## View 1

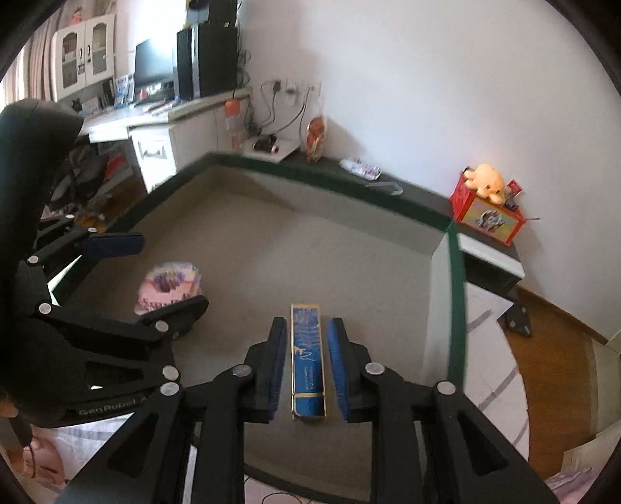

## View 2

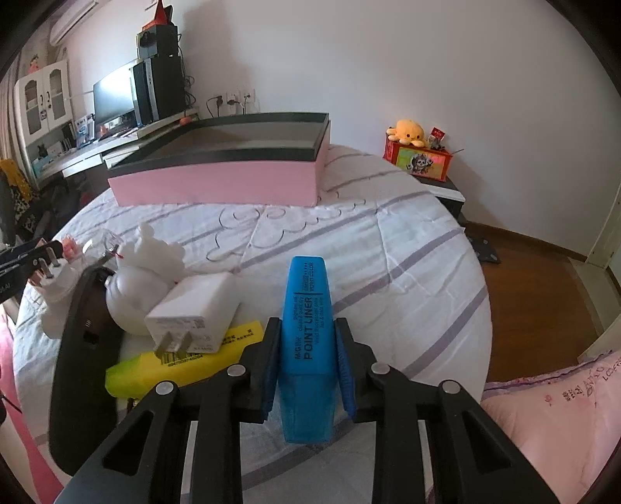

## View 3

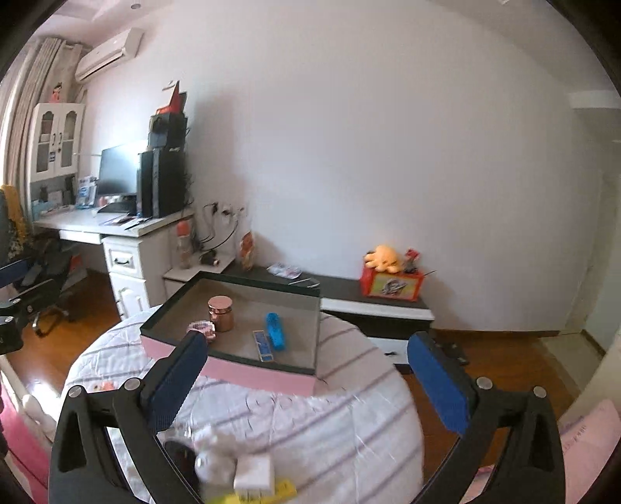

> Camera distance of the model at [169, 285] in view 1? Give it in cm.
~15.4 cm.
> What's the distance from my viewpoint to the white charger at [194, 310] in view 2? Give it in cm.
~10.2 cm.
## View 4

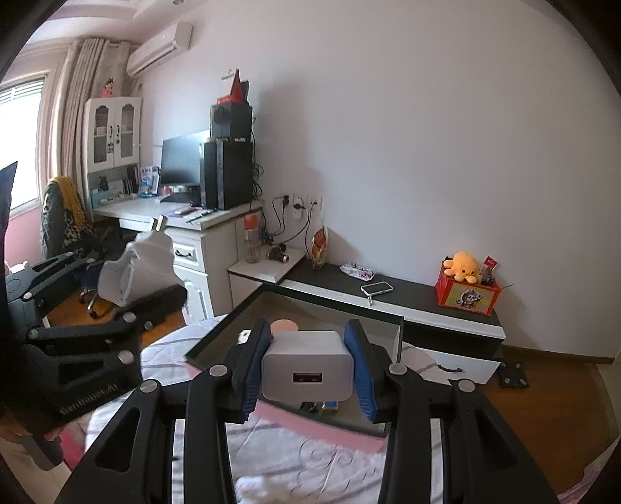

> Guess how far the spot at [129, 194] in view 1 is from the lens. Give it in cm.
~149.7 cm.
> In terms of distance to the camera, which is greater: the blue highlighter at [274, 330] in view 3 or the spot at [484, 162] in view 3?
The spot at [484, 162] in view 3.
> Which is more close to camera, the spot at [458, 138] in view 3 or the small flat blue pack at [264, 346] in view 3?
The small flat blue pack at [264, 346] in view 3.
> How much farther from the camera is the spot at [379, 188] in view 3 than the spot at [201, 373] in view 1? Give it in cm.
111.7 cm.
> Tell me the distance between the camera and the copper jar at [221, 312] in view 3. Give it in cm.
~39.8 cm.
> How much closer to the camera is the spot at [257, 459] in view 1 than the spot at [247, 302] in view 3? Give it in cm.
40.8 cm.
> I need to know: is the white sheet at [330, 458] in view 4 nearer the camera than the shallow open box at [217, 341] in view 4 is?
Yes.
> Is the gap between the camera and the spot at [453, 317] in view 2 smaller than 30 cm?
Yes.
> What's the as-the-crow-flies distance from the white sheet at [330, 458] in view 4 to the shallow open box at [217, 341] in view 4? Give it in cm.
~23.9 cm.
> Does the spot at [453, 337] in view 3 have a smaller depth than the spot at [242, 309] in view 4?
No.
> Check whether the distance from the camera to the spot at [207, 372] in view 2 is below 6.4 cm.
No.
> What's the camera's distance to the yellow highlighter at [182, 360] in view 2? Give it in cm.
~10.3 cm.
